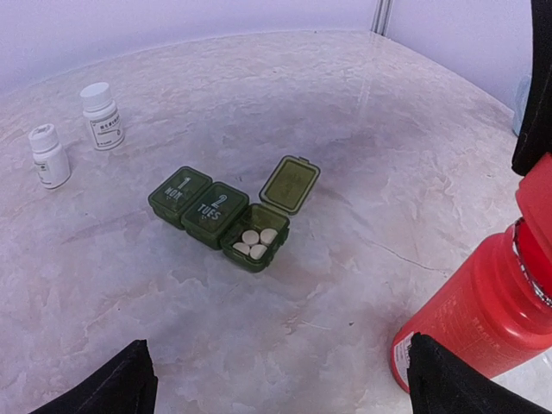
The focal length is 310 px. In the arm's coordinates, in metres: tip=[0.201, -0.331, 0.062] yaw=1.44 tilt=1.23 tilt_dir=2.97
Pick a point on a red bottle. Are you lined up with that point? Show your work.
Red bottle: pixel (489, 314)
Spot straight below the gripper: (269, 388)
Error right in the picture ≈ 0.069 m
Error up in the picture ≈ 0.001 m
Picture right, in the arm's axes = (cos(yaw), sin(yaw)) = (cos(1.44), sin(1.44)) = (0.130, 0.991)
Picture up, in the arm's axes = (-sin(yaw), cos(yaw)) = (-0.991, 0.130)
Move = error right · picture right + error up · picture up = 0.069 · (0.130, 0.991) + 0.001 · (-0.991, 0.130) = (0.008, 0.069) m
New position = tip + move = (0.201, -0.331) + (0.008, 0.069) = (0.209, -0.262) m
Distance to move = √(0.008² + 0.069²) = 0.069 m
Lined up (within 0.02 m)? 0.069 ≥ 0.02, so no
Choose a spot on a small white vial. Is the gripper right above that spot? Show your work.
Small white vial: pixel (104, 127)
Spot straight below the gripper: (269, 388)
Error right in the picture ≈ -0.152 m
Error up in the picture ≈ 0.192 m
Picture right, in the arm's axes = (cos(yaw), sin(yaw)) = (cos(1.44), sin(1.44)) = (0.130, 0.991)
Picture up, in the arm's axes = (-sin(yaw), cos(yaw)) = (-0.991, 0.130)
Move = error right · picture right + error up · picture up = -0.152 · (0.130, 0.991) + 0.192 · (-0.991, 0.130) = (-0.210, -0.126) m
New position = tip + move = (0.201, -0.331) + (-0.210, -0.126) = (-0.009, -0.457) m
Distance to move = √((-0.210)² + (-0.126)²) = 0.245 m
Lined up (within 0.02 m)? 0.245 ≥ 0.02, so no
